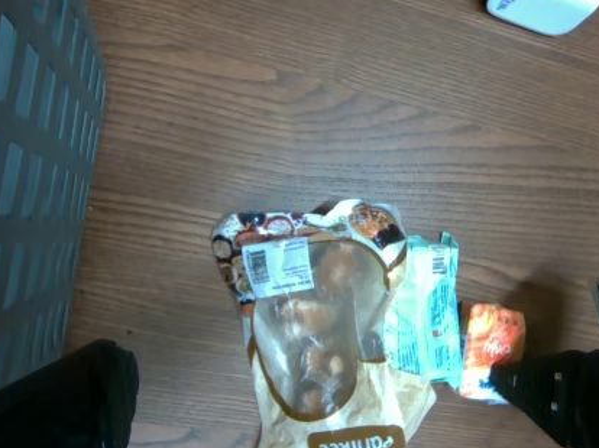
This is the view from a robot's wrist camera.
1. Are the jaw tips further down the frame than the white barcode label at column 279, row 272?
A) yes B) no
A
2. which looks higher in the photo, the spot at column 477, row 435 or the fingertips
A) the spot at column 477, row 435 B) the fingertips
B
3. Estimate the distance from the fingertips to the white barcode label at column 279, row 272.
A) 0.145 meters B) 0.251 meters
B
